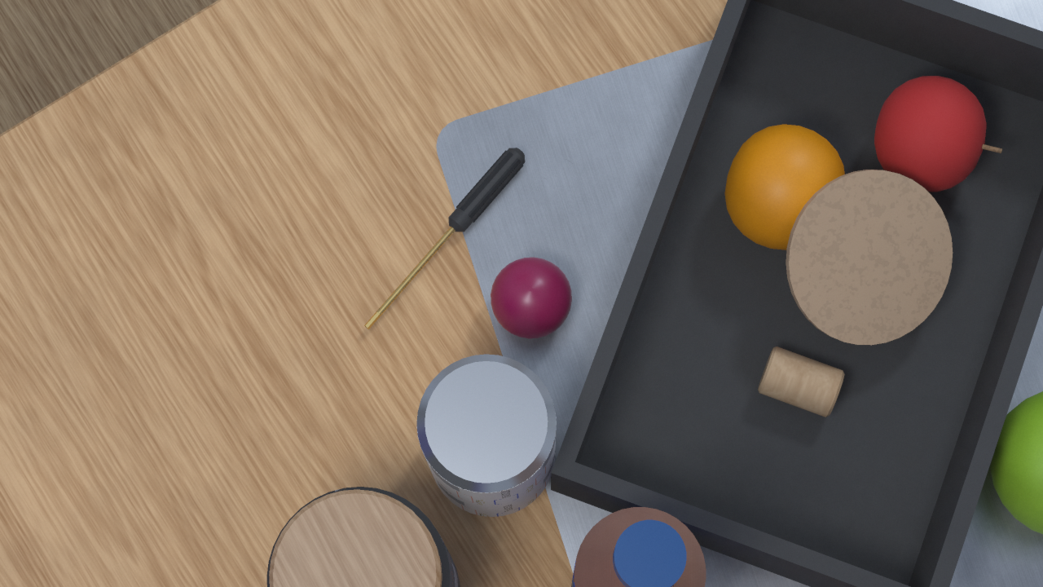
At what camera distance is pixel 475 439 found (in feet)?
3.267

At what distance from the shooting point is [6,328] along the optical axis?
113.4 centimetres

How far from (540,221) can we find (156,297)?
21.0cm

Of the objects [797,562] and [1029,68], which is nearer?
[797,562]

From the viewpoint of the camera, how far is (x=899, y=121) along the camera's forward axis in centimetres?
109.3

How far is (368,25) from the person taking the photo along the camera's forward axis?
116.7cm

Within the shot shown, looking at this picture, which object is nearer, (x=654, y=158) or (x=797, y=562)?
(x=797, y=562)

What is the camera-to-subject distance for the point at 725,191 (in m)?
1.105

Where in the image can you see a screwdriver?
[466,212]

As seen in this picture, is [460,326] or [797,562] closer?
[797,562]

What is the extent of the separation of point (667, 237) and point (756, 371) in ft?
0.282

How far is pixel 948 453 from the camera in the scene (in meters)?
1.112

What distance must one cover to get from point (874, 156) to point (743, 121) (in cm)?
7.3

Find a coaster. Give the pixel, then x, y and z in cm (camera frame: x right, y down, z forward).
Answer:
(869,257), at (17.8, -1.9, 108.6)

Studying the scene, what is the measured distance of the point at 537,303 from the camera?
1.091 m

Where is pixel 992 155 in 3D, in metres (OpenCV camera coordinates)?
(0.254, -0.075, 1.144)

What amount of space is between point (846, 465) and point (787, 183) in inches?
6.07

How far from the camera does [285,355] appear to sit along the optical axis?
1130mm

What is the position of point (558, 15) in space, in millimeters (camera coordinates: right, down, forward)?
(20, -153, 1167)
